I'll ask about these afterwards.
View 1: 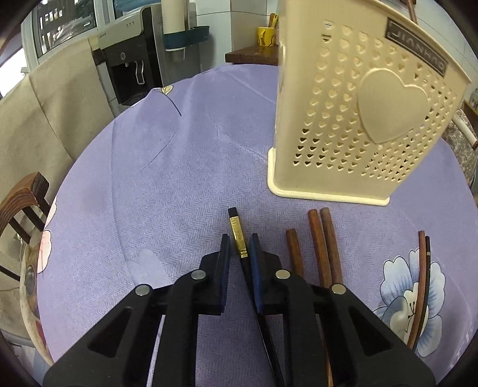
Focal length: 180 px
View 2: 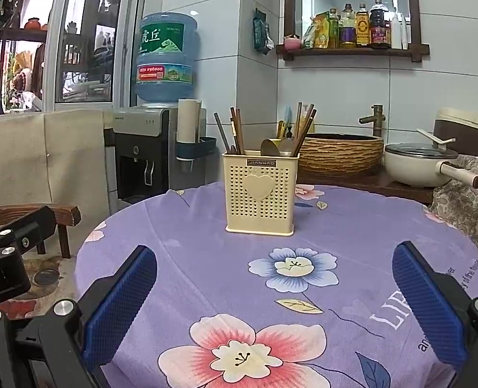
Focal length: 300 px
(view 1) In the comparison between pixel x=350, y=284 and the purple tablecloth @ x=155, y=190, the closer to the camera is pixel x=350, y=284.
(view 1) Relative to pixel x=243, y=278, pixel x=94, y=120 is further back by 481 millimeters.
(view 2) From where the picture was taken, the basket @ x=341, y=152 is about 986 millimeters away.
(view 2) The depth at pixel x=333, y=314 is 312 millimeters.
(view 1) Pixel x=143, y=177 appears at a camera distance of 166 millimeters.
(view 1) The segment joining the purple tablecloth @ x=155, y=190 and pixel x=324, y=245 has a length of 148 millimeters.
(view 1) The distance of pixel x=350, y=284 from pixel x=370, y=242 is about 43 millimeters.
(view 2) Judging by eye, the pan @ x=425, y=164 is 796 millimeters from the camera.
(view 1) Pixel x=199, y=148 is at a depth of 188 millimeters.
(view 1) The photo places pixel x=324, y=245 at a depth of 120 millimeters.
